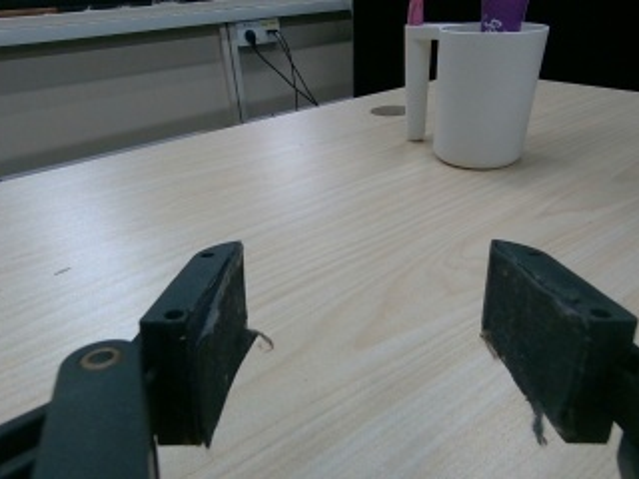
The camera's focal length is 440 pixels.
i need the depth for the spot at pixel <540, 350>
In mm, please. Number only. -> 80
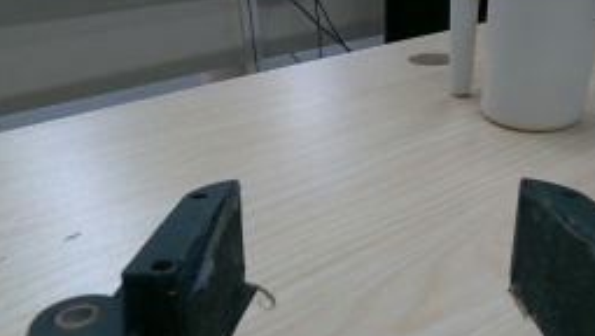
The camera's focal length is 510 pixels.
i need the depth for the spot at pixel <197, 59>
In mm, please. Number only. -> 1641
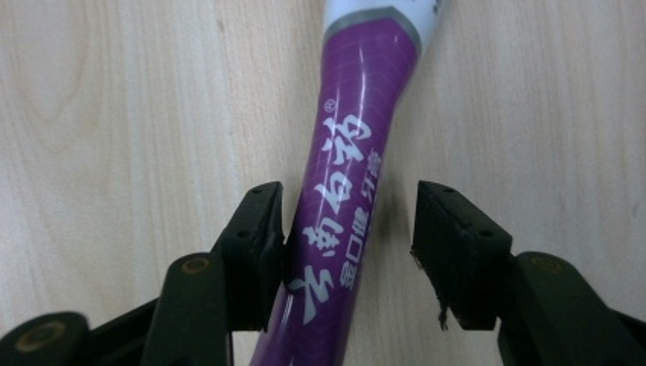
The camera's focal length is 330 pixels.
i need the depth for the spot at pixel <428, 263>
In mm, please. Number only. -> 86
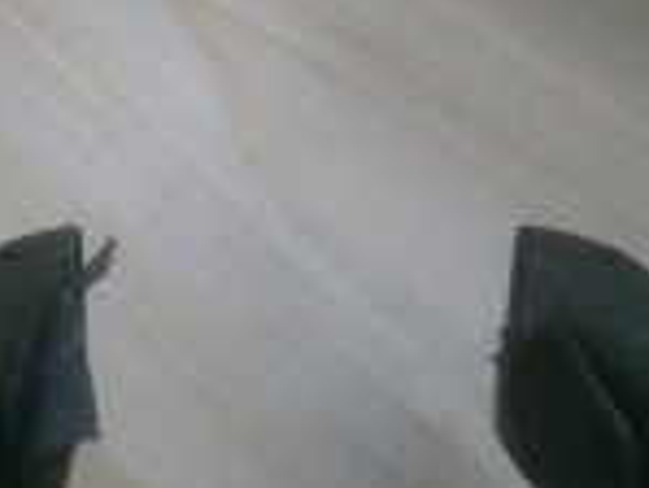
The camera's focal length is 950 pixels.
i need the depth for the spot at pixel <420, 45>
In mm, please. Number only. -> 173
